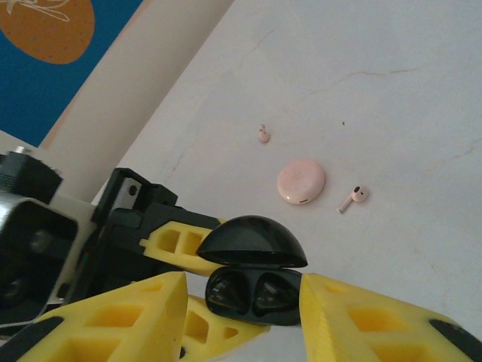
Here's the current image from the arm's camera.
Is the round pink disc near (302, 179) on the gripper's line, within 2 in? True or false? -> false
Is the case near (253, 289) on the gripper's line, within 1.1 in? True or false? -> true
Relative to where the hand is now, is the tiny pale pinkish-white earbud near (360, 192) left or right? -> right
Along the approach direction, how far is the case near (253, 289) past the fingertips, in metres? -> 0.014
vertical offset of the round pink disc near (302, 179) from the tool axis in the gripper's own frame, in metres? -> 0.058 down
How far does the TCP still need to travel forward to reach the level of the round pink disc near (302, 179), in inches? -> 7.7
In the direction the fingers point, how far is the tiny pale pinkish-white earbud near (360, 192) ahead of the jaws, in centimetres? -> 15.7
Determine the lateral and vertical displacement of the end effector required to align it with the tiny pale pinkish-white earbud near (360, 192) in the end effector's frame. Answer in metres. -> 0.102 right, then 0.052 down
